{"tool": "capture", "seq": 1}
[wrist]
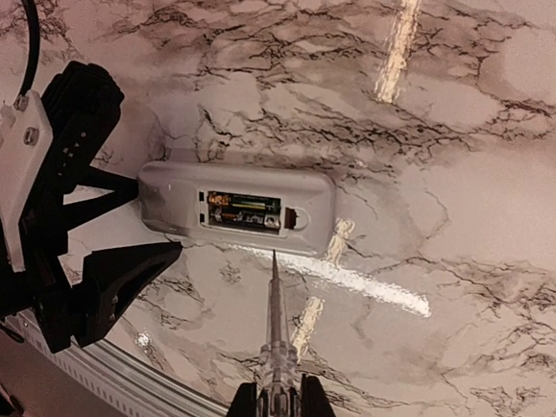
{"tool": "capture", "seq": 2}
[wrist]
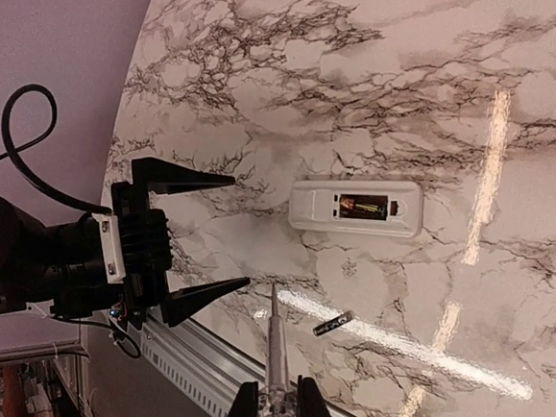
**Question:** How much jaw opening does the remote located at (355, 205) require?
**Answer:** 4.6 centimeters

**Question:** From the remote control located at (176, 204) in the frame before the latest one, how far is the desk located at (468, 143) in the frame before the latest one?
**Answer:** 17.9 centimeters

